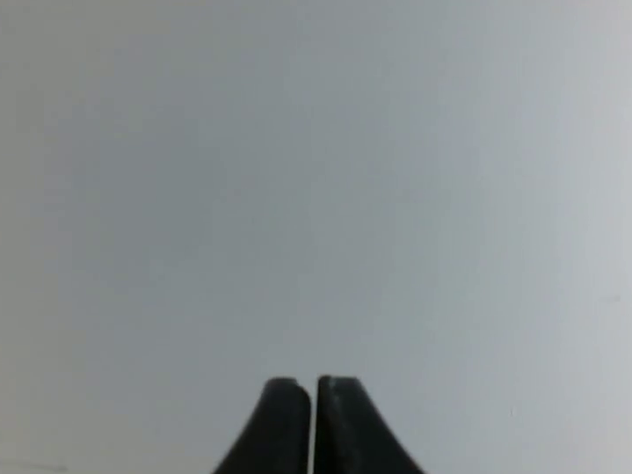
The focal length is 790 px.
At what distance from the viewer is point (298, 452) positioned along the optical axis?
92 mm

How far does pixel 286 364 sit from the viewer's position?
26.0 cm

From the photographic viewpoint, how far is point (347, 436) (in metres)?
0.094

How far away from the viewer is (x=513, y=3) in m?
0.284

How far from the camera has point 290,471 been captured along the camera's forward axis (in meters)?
0.087

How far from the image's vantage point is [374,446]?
9.2 centimetres

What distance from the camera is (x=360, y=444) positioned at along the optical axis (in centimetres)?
9.2
